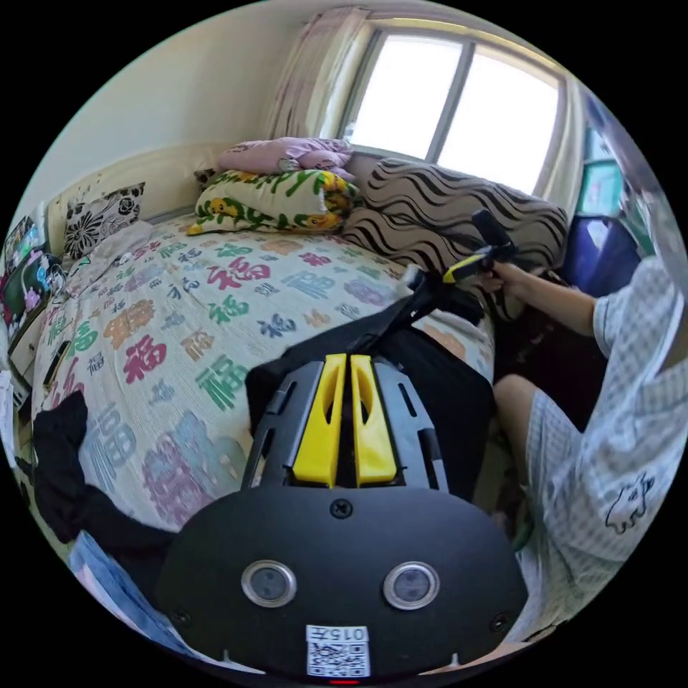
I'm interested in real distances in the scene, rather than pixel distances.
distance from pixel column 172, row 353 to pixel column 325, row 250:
77.9 cm
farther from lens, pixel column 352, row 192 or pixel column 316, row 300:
Pixel column 352, row 192
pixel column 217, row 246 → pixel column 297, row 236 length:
42.4 cm
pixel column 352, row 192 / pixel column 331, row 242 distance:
40.4 cm
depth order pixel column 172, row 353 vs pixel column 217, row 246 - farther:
Pixel column 217, row 246
